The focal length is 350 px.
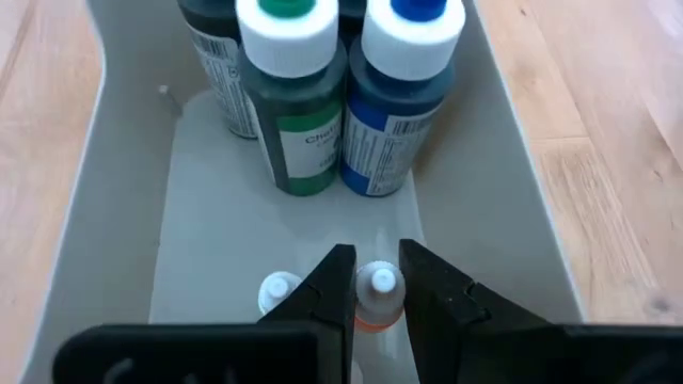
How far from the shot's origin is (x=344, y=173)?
0.536 feet

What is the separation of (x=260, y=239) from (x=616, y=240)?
0.592 ft

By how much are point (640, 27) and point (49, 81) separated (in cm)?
38.7

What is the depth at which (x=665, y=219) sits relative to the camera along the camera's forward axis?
18.4 centimetres

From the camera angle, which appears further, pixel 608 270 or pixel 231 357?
pixel 608 270

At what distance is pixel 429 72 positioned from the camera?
9.7 centimetres

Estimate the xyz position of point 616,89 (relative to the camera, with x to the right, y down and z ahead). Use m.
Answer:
(0.177, -0.068, 0.221)

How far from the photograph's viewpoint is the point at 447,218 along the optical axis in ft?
0.488

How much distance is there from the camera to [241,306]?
0.488 feet

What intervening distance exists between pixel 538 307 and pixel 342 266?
5.8 centimetres

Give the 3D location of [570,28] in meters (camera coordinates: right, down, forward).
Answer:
(0.161, -0.117, 0.242)

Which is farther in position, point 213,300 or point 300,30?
point 213,300

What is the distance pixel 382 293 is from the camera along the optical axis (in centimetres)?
8.9

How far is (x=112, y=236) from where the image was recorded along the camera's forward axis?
0.412ft

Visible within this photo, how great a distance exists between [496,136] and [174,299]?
5.64 inches

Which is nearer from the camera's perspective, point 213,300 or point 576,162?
point 213,300

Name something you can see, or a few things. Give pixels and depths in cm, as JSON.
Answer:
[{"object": "small orange bottle", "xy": [372, 301], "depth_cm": 9.0}]

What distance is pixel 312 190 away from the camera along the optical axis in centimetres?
16.5
